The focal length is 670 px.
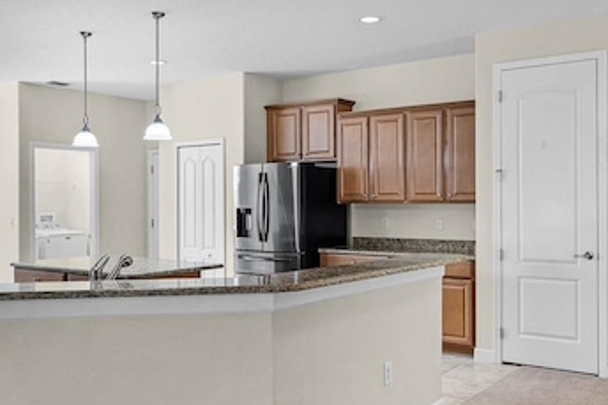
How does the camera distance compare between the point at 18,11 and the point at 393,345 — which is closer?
the point at 393,345

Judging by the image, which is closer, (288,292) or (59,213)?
(288,292)

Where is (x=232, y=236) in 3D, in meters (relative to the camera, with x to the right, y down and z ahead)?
(-0.75, 0.35, 7.08)

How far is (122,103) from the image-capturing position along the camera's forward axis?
864 centimetres

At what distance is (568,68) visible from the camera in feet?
16.0

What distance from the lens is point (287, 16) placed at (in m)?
4.80

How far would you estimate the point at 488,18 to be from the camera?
4.85 m

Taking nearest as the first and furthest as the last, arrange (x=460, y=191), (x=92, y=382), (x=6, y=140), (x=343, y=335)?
(x=92, y=382)
(x=343, y=335)
(x=460, y=191)
(x=6, y=140)

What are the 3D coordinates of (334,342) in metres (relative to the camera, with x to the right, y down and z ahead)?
(0.14, 0.64, 3.07)

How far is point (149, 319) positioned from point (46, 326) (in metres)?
0.38

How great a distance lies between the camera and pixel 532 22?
4.93 metres

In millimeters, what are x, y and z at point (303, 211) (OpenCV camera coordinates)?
(-5, 83, 6292)

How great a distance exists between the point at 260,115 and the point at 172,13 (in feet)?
8.21

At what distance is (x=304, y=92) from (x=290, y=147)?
68cm

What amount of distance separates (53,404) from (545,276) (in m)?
3.71

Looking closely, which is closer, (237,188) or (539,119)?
(539,119)

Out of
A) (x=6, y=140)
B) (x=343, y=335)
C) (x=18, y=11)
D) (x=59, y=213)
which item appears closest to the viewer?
(x=343, y=335)

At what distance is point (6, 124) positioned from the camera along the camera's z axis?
7618 mm

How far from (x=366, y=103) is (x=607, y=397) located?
11.9ft

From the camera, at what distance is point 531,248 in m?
5.09

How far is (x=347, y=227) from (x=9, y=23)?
3.61 metres

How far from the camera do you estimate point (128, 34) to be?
5.33 m

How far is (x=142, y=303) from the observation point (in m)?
2.63
